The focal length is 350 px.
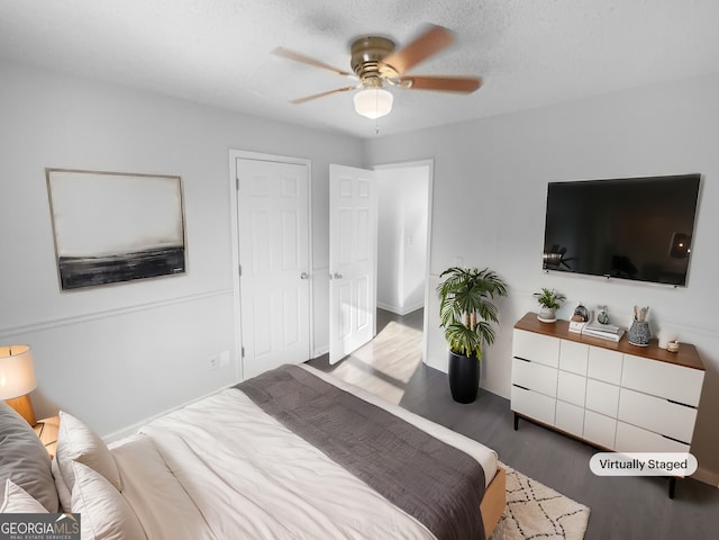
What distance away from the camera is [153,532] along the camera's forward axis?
116cm

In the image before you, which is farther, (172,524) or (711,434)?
(711,434)

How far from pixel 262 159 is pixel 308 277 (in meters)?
1.24

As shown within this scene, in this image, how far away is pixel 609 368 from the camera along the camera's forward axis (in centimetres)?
224

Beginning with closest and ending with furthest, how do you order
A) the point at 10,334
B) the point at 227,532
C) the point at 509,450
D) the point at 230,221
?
1. the point at 227,532
2. the point at 10,334
3. the point at 509,450
4. the point at 230,221

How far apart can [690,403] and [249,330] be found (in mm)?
3161

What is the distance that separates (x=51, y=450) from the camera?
69.0 inches

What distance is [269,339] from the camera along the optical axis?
343cm

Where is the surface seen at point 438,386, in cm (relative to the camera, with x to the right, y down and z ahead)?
(75, 110, 333)

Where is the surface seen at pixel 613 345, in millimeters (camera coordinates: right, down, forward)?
(1619, 482, 2236)

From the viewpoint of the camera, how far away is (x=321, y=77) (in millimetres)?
2127

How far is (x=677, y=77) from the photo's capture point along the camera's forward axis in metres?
2.10

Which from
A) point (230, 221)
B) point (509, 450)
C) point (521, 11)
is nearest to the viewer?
point (521, 11)

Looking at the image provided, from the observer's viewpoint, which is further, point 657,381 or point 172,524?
point 657,381

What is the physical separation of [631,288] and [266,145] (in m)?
3.07

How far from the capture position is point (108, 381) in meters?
2.44

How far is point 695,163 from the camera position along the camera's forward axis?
2.12 m

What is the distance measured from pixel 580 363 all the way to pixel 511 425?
751 mm

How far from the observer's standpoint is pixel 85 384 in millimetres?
2338

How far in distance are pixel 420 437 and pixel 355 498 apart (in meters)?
0.47

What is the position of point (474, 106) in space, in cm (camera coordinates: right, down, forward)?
(89, -126, 270)

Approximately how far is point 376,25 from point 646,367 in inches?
94.2
